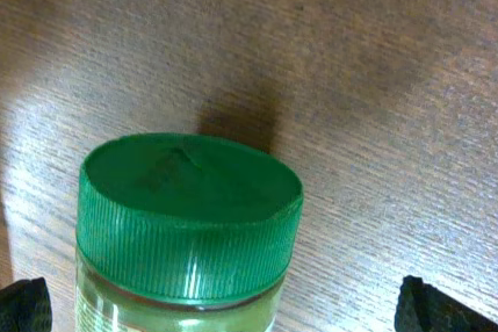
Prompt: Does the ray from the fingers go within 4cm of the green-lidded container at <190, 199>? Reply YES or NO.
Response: YES.

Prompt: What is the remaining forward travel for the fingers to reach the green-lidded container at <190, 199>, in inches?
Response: 0.4in.

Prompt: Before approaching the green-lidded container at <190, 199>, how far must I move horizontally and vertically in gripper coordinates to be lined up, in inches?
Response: 0.3in left; 1.0in up.

